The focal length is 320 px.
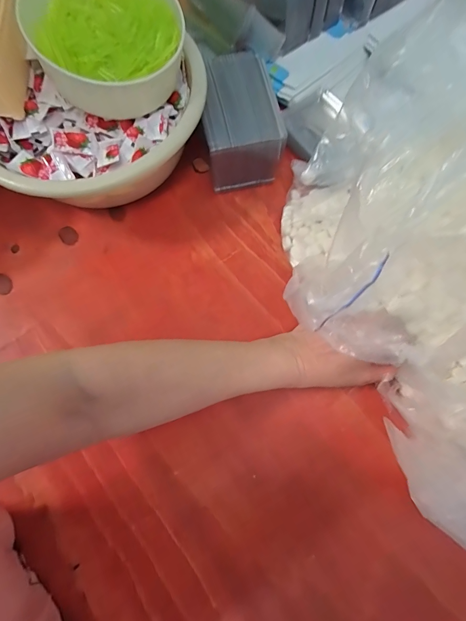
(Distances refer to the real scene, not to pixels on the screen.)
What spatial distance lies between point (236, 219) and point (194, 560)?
39.4 centimetres

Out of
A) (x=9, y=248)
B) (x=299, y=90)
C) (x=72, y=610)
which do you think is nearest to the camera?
(x=72, y=610)

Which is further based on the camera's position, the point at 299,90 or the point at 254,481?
the point at 299,90

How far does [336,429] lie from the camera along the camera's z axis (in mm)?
353

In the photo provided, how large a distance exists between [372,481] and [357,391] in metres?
0.09

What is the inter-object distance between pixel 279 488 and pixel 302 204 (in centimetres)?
32.6

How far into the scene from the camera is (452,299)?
0.31m

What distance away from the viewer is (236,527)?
1.085ft

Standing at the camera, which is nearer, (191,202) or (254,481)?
(254,481)

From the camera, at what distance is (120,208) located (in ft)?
1.41

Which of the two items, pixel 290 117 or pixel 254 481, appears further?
pixel 290 117

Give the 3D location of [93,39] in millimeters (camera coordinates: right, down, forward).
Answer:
(-153, -296, 350)

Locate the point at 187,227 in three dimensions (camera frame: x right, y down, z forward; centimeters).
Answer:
(-6.1, -11.0, 42.7)

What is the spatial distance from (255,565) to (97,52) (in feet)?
1.86

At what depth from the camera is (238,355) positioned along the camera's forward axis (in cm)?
32.6

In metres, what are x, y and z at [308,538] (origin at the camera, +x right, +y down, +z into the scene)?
(0.076, 0.230, 0.323)

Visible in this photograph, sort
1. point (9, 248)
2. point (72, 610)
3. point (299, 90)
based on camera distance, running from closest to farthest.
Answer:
point (72, 610) < point (9, 248) < point (299, 90)

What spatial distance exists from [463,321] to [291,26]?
46.2 cm

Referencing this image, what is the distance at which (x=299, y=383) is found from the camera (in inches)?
13.02

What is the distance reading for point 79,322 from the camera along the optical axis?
1.280ft

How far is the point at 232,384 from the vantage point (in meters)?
0.32

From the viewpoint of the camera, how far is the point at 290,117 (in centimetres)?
43.6
